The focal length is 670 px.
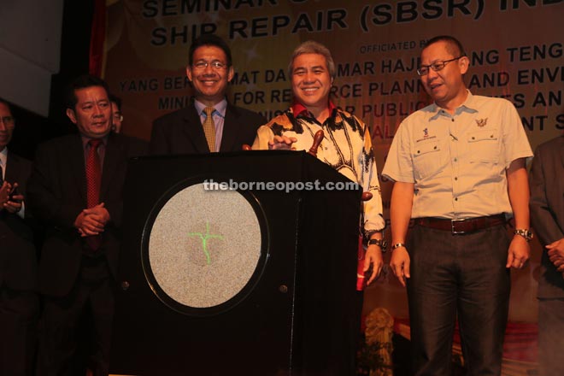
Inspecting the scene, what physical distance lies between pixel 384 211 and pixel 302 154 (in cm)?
391

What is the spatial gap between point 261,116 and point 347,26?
2725mm

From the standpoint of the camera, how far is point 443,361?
278 centimetres

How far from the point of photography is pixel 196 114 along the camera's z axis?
107 inches

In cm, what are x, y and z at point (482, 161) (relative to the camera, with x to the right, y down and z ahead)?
(87, -11, 290)

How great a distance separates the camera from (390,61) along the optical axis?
5199 mm

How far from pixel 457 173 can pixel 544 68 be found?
228 cm

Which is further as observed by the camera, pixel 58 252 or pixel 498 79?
pixel 498 79

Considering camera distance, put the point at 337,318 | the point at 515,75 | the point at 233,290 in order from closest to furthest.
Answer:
the point at 233,290 → the point at 337,318 → the point at 515,75

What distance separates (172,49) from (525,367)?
3.84 metres

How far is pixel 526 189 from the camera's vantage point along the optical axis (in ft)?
9.32

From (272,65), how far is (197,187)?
4.42m

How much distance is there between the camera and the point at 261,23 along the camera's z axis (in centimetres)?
568

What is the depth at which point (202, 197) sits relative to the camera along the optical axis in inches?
49.8

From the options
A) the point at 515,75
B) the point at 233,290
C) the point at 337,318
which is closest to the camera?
the point at 233,290

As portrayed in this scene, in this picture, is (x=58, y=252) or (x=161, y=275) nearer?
(x=161, y=275)

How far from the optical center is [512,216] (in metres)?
2.88

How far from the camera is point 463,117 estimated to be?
3021 millimetres

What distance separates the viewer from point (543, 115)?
15.6ft

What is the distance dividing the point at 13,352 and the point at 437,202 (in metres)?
2.30

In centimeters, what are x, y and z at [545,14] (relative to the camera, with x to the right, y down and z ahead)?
(190, -124, 481)

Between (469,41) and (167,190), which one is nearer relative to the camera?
(167,190)

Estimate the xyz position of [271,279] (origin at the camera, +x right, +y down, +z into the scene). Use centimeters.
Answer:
(-2, 17, 120)
